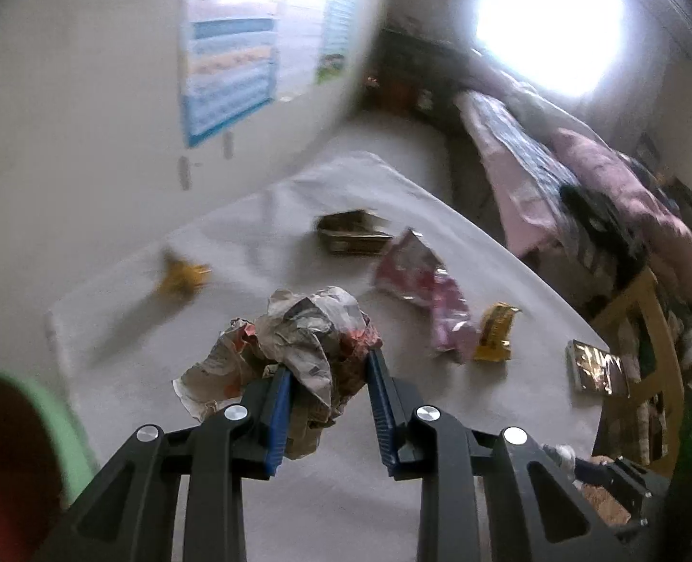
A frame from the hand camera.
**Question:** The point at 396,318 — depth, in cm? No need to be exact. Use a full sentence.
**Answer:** The distance between the lens and the point at 396,318 is 28 cm.

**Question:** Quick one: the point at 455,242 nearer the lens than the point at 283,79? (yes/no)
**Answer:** yes

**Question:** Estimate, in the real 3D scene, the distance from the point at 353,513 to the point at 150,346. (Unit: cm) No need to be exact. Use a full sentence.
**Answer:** Measured point to point, the point at 353,513 and the point at 150,346 are 21 cm apart.

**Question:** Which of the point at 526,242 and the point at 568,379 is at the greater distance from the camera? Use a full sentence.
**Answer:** Between the point at 568,379 and the point at 526,242, the one that lies farther from the camera is the point at 526,242.

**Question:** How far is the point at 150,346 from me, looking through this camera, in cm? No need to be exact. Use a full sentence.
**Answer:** The distance from the camera to the point at 150,346 comes out to 21 cm.

